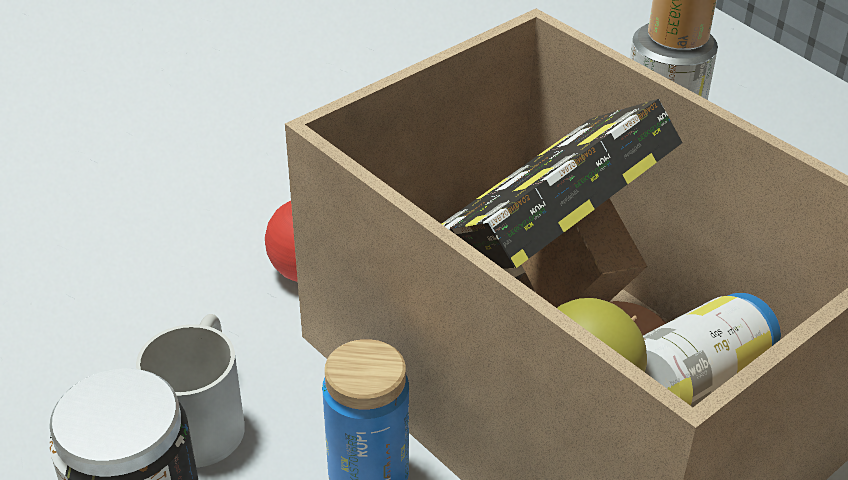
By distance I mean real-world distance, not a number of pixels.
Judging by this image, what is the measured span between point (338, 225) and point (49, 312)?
1.033 ft

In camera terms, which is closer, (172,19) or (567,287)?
(567,287)

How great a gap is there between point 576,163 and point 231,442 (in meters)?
0.34

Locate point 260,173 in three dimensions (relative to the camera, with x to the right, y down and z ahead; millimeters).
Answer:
(-163, -66, 1178)

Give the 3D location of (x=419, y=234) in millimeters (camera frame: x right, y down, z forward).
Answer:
(-3, -4, 783)

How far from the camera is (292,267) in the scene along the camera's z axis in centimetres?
101.8

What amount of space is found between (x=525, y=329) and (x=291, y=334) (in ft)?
1.07

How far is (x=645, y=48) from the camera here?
3.353ft

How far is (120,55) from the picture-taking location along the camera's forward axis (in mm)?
1343

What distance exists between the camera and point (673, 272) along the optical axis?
0.99m

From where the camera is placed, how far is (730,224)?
0.91 metres

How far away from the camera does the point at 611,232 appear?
0.92m

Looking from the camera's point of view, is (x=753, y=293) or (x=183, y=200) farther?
(x=183, y=200)

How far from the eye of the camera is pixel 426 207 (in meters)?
1.01

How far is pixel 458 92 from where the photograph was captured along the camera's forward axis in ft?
3.16

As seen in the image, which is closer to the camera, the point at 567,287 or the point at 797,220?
the point at 797,220

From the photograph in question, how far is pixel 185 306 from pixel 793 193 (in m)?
0.52

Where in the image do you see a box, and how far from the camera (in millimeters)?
(565, 183), 822 millimeters
